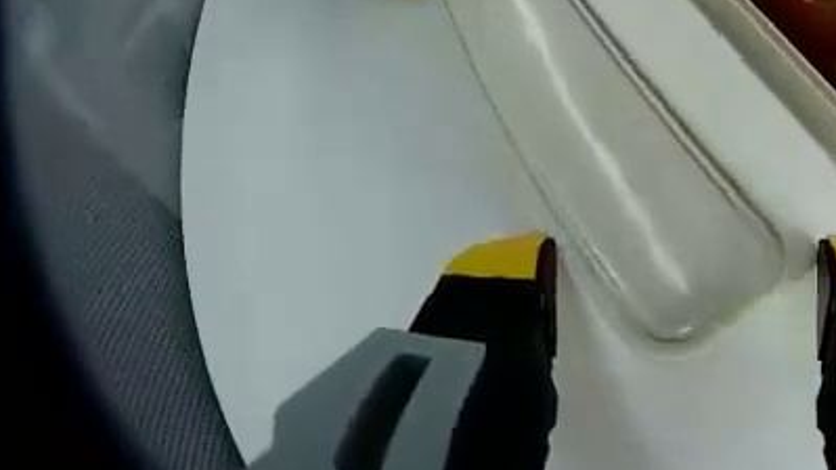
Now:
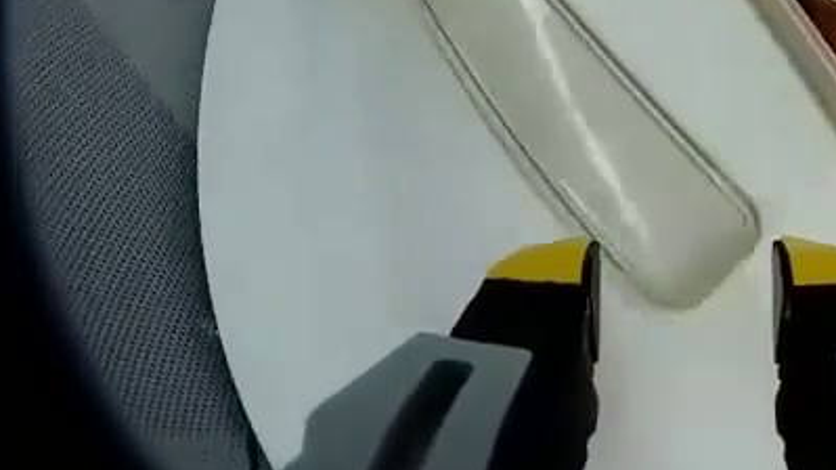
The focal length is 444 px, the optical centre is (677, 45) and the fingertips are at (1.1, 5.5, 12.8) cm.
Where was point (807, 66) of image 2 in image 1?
[754, 50]
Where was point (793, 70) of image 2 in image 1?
[740, 57]
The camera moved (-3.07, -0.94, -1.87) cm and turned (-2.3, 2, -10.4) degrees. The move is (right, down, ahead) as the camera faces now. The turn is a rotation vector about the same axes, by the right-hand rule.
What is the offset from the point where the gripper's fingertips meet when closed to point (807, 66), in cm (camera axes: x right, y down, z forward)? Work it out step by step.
In image 1: (754, 50)
Lens distortion: small
Corrected for the turn = (754, 50) rotated by (2.3, -2, 10.4) degrees = (738, 45)
Shift in x = 738 - 807 = -69 px
Pixels from centre = 738 - 677 = 61 px
Depth = (focal length * move right - pixels from centre * move ahead) / shift = (444 * (-3.07) - 61 * (-1.87)) / (-69) = (-1363.08 - (-114.07)) / (-69) = -1249.01 / (-69) = 18.1 cm
Right of the camera: about 5.5 cm
Down from the camera: about 0.8 cm
Offset = (right, down, depth) - fingertips = (5.5, 0.8, 18.1) - (1.1, 5.5, 12.8) = (4.4, -4.7, 5.3) cm
Would closing now pinch that exact spot? no
